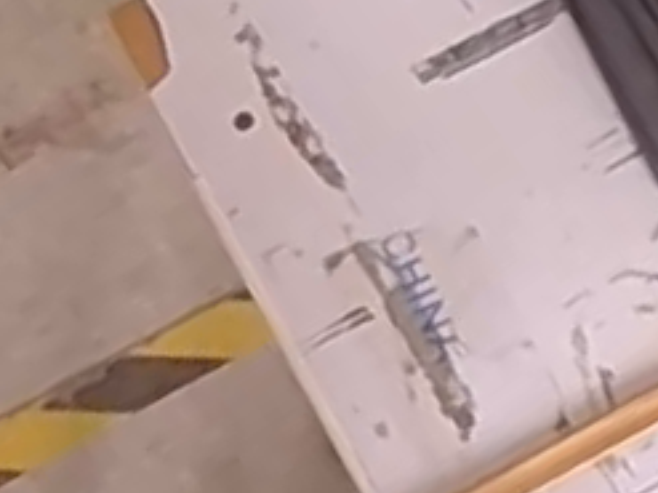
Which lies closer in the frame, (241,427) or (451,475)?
(451,475)

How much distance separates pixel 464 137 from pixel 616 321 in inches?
3.69

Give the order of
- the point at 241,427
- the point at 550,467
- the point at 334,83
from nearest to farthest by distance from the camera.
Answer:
the point at 550,467, the point at 334,83, the point at 241,427

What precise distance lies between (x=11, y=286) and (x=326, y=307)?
2.917ft

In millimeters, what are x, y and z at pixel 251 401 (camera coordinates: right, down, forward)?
(-67, 135, 1346)

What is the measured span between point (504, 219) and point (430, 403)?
77 millimetres

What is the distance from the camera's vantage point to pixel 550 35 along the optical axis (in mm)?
611

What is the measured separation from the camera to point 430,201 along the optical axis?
1.930 feet

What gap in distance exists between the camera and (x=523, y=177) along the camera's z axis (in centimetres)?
59.0

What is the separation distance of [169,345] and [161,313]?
1.27 inches

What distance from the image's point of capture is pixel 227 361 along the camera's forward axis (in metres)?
1.382

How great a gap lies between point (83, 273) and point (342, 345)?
34.57 inches

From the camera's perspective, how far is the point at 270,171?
602 mm

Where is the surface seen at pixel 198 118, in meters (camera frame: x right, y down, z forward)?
(-0.051, -0.050, 0.609)

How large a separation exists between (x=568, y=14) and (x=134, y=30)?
17.5cm

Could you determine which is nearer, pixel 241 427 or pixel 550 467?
pixel 550 467

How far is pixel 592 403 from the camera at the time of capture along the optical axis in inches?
21.99

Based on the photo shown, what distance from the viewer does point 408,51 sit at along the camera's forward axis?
0.613 metres

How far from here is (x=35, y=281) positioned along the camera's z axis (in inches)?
56.21

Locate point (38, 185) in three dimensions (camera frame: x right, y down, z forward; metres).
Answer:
(-0.272, -0.058, 1.465)

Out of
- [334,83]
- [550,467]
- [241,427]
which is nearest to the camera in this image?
[550,467]

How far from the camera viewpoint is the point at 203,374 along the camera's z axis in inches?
54.27

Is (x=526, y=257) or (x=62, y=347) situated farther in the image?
(x=62, y=347)
